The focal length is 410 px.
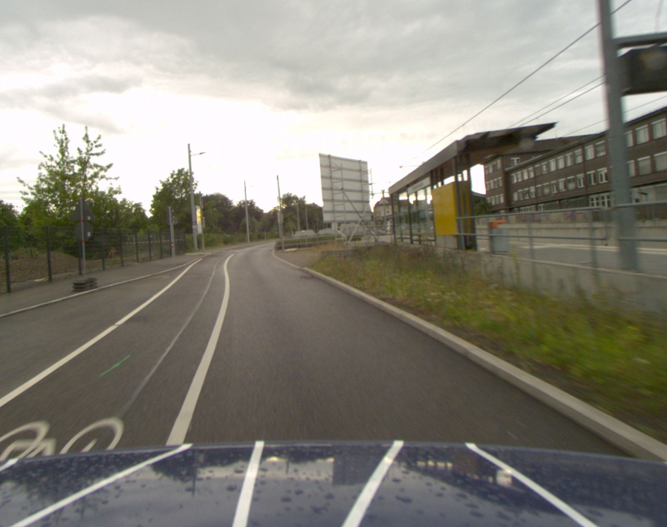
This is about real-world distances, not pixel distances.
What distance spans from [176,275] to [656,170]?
6015 centimetres

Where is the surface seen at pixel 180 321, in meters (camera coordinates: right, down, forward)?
(-3.07, 1.15, 7.82)

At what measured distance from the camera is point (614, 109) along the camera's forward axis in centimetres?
630

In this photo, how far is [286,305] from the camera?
377 inches

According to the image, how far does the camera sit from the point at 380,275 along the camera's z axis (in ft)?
37.6

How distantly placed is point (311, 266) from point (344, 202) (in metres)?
3.16

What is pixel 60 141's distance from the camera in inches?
1334

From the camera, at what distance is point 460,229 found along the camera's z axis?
12.1 m

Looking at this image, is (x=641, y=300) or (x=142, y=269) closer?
(x=641, y=300)

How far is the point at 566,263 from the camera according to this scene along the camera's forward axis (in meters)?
9.09

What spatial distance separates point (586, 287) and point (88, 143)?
1589 inches

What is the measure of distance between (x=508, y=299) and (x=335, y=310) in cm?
318

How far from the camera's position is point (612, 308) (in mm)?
5632

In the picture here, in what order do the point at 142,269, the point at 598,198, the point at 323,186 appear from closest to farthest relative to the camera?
the point at 323,186 < the point at 142,269 < the point at 598,198

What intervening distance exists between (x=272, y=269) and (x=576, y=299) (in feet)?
42.8

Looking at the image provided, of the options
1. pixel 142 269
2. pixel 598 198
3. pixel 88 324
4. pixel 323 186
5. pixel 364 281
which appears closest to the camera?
pixel 88 324

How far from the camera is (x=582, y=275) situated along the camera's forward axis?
7191mm

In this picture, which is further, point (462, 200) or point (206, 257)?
point (206, 257)

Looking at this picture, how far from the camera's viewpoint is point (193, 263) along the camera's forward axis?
23.4 m

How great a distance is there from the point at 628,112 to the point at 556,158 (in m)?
80.8

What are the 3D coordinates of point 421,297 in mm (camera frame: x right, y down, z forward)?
(1500, 597, 8029)

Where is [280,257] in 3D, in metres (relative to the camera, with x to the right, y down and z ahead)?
(-3.62, -0.41, 26.12)

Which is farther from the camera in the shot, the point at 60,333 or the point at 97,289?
the point at 97,289
